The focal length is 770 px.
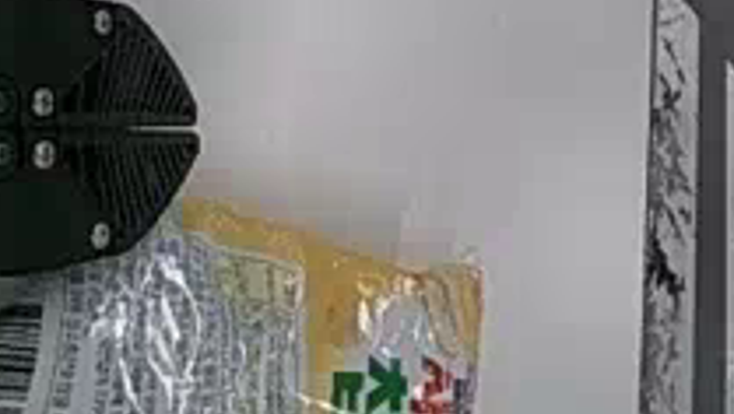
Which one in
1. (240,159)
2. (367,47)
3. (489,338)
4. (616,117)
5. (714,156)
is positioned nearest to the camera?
(240,159)

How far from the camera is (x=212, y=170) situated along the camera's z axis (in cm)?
27.0

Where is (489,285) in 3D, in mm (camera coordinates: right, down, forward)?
(63, 39, 389)

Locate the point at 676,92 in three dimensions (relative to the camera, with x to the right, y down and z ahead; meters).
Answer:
(1.111, -0.407, 2.630)

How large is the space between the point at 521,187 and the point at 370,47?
0.13 meters

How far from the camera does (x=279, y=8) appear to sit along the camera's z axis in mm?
298

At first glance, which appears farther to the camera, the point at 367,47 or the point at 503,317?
the point at 503,317

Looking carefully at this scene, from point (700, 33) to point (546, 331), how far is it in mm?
2856

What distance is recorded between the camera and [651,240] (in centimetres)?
235.5

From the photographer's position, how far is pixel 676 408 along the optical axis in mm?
2394

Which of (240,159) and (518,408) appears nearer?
(240,159)

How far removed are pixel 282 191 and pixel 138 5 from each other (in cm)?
8.5

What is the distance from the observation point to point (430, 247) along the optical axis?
357mm

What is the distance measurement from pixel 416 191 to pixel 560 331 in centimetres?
14.6

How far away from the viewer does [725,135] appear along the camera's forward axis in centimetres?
299.6

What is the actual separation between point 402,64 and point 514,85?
0.320 ft

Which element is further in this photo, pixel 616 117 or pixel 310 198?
pixel 616 117

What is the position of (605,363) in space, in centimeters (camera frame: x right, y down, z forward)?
(14.9, 9.7, 47.6)

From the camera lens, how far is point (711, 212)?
279.0 centimetres

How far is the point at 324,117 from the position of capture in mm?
314

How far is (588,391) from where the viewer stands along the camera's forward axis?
459mm

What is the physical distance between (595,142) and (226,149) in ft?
0.97

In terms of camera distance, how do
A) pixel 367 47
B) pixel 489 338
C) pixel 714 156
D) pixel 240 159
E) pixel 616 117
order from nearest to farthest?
1. pixel 240 159
2. pixel 367 47
3. pixel 489 338
4. pixel 616 117
5. pixel 714 156
